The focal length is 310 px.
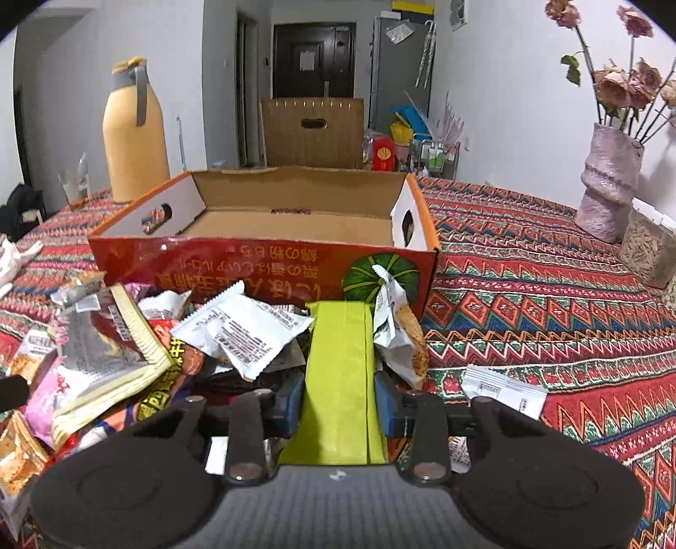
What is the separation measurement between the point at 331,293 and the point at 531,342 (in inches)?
7.10

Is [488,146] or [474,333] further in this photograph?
[488,146]

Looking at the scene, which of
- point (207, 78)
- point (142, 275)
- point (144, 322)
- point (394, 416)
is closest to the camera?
point (394, 416)

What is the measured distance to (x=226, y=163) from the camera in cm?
287.7

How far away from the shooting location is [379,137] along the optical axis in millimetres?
1737

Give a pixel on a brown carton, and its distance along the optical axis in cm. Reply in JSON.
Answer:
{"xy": [313, 131], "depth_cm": 103.3}

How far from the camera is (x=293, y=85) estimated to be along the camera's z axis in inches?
148.11

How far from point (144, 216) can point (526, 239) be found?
53.1cm

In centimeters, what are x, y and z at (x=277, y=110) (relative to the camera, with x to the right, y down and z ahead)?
(-22.5, -71.2, 98.1)

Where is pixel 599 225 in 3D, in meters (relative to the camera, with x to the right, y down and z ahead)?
(0.530, -0.161, 0.461)

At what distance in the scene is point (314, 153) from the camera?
1.070 metres

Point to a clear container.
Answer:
(651, 249)

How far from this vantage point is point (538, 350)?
231 mm

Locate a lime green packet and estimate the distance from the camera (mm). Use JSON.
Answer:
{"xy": [338, 380], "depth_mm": 133}

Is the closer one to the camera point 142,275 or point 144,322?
point 144,322

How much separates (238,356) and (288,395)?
7.3cm

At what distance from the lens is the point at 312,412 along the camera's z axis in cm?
11.8

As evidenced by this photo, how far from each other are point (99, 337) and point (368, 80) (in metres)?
4.831

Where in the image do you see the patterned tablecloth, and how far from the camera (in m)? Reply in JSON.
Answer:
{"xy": [549, 296], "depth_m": 0.298}

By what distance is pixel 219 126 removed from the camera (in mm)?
2521

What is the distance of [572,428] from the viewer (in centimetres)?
16.6
